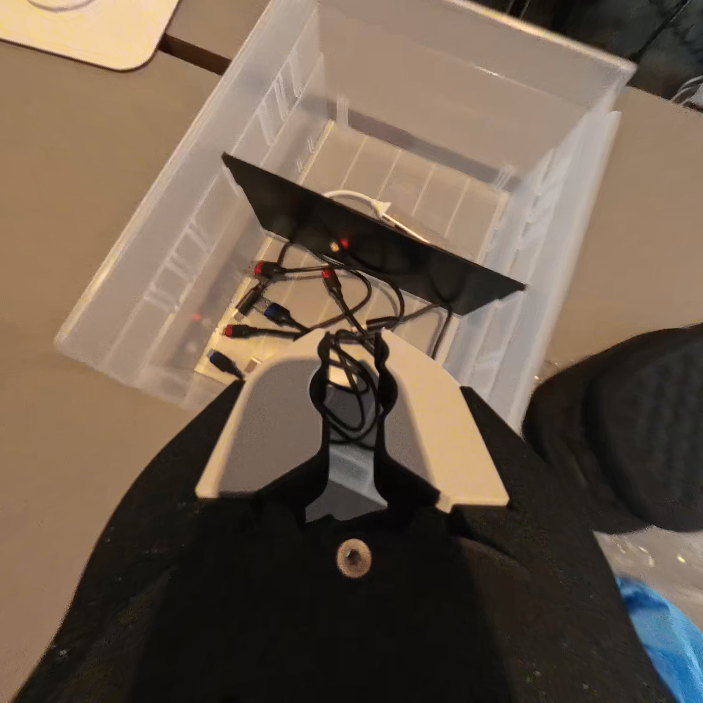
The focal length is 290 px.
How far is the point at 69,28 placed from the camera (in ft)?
0.93

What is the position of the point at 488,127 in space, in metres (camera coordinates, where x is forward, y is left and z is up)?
(0.232, -0.108, 0.176)

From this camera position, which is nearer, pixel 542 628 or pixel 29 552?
pixel 542 628

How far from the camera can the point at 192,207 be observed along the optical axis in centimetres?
17.4

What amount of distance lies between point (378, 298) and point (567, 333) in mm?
170

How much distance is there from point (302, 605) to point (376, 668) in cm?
1.2

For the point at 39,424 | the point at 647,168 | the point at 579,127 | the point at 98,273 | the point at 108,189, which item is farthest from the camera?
the point at 647,168

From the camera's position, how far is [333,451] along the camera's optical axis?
0.18 metres

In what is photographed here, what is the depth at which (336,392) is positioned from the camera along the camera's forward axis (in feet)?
0.78

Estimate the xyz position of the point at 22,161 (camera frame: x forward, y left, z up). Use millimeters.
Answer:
(264, 295, 170)

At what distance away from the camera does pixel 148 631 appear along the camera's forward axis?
1.63 inches

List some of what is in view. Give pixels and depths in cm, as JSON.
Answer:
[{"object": "black divider panel", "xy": [365, 236], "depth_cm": 19.4}]

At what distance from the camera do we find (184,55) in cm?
30.1

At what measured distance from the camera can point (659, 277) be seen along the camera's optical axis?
27.0 cm

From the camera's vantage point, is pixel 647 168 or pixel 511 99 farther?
pixel 647 168

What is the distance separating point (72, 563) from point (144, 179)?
314mm

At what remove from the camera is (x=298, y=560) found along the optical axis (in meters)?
0.05

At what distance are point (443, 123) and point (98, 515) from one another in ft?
1.34
